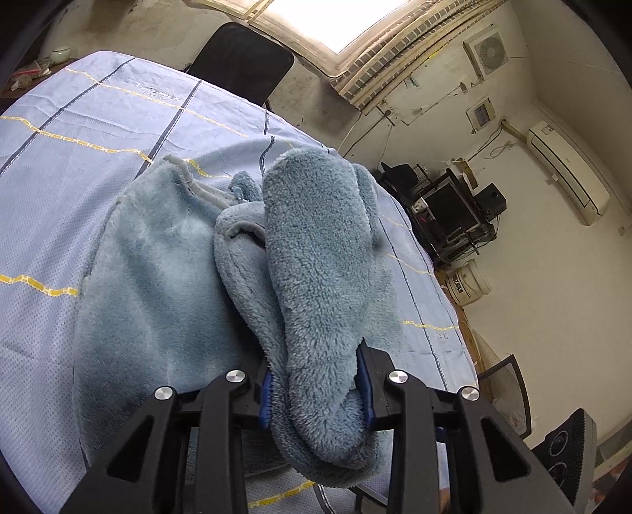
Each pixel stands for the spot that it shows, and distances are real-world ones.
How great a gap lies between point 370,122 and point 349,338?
4.896 feet

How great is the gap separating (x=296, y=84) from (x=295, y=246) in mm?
1268

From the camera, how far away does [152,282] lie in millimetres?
113

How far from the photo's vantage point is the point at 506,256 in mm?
1278

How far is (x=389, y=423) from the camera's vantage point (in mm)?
67

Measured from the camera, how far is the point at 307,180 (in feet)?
0.33

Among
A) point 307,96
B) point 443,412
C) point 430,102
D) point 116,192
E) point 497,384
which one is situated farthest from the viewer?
point 430,102

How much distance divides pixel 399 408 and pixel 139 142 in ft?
1.00

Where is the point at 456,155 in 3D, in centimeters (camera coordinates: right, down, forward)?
(109.6, -89.9, 154.1)

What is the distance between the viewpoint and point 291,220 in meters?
0.10

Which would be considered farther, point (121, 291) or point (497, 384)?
point (497, 384)

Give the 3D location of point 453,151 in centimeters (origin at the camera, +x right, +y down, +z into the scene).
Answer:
(105.7, -91.3, 150.8)

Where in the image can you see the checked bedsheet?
(70, 166)

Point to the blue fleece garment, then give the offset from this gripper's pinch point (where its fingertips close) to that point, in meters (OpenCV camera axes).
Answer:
(319, 253), offset (0.001, -0.041, -0.033)

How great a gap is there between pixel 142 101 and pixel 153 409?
36.3 cm

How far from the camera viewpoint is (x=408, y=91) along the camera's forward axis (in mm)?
1091

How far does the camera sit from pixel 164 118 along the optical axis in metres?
0.22

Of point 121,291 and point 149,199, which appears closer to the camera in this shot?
point 121,291

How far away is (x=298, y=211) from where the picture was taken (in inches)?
3.83
